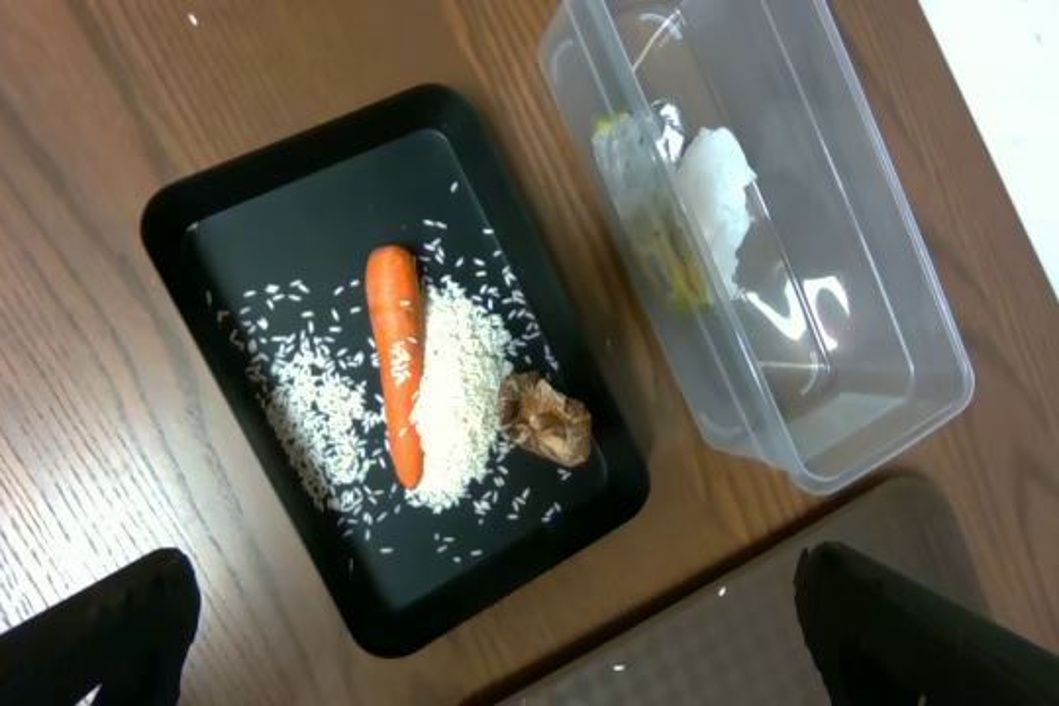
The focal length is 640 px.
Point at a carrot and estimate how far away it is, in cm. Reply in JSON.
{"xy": [397, 302], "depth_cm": 35.3}
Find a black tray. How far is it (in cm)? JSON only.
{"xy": [279, 218], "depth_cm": 36.4}
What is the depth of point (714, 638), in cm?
41.4
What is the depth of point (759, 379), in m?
0.32
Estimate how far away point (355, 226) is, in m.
0.37
